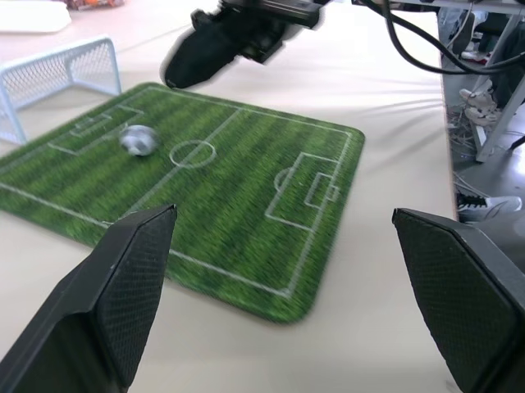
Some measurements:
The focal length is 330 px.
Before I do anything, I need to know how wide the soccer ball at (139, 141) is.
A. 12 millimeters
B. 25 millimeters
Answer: B
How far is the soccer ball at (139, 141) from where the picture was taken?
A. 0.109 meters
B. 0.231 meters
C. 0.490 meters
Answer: B
